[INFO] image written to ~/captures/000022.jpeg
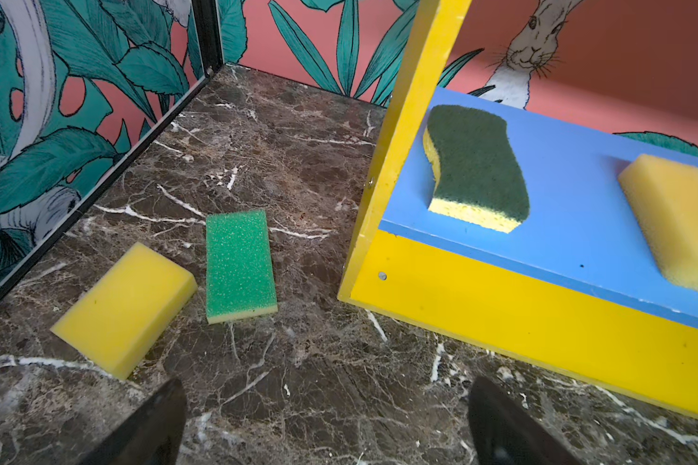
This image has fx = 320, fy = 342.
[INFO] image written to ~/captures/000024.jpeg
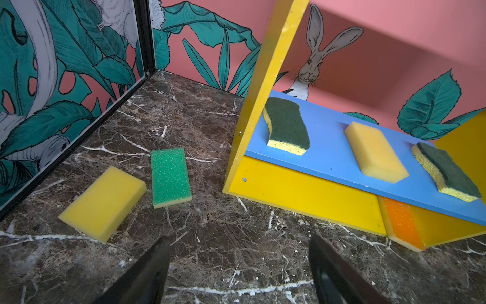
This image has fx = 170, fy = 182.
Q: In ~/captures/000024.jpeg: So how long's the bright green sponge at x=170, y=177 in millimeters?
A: It's 115 millimetres long.
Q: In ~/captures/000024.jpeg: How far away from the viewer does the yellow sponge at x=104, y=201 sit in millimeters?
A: Close to 277 millimetres.
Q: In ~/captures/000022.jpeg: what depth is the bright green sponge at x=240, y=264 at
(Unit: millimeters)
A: 340 millimetres, roughly.
